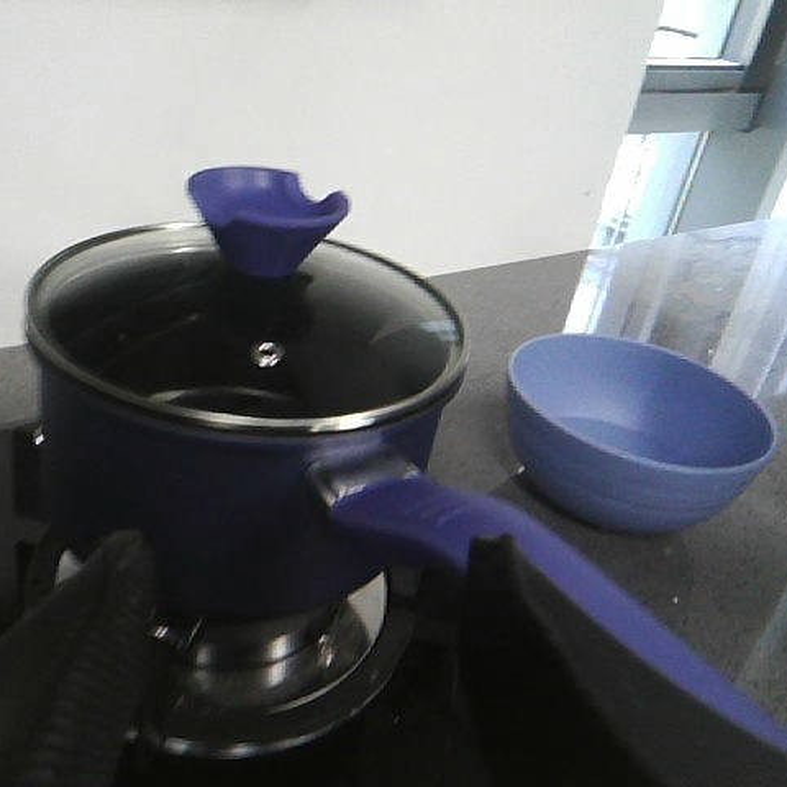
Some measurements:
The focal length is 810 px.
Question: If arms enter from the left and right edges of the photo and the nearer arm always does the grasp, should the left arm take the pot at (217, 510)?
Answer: yes

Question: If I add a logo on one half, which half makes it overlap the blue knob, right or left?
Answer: left

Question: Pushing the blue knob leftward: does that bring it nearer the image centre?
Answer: no

